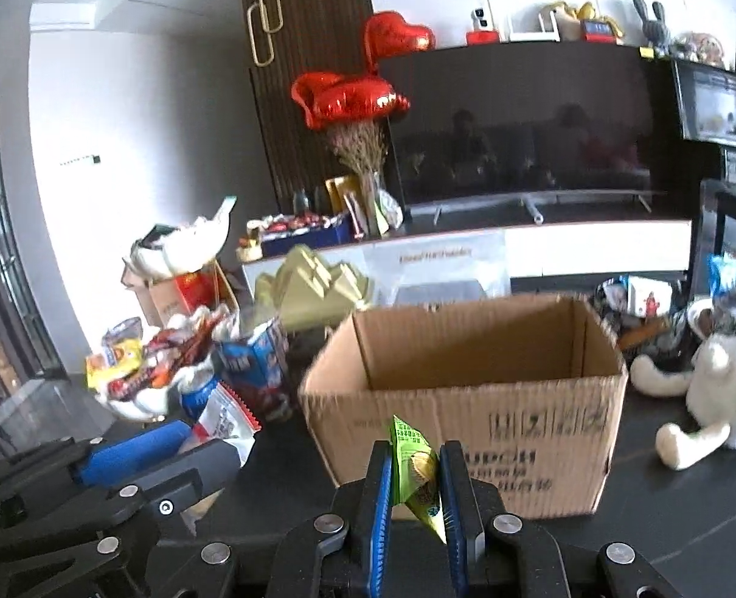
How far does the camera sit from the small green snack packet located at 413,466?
Maybe 4.1in.

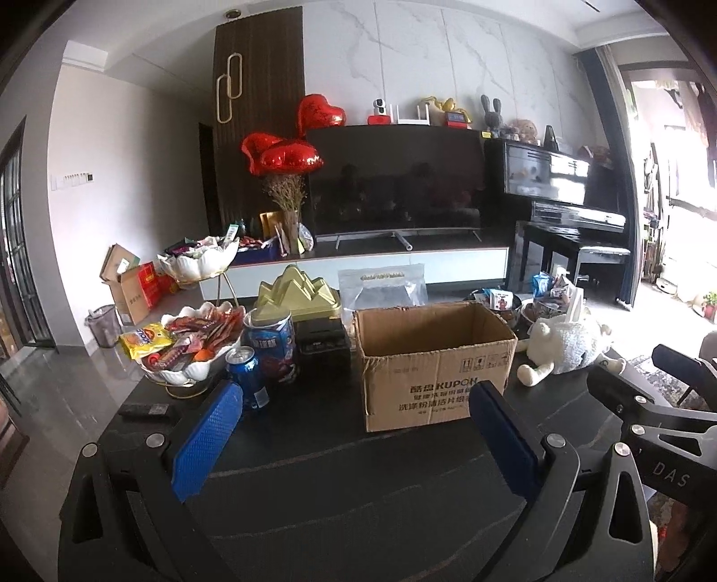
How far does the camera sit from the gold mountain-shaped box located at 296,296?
Maybe 23.4in.

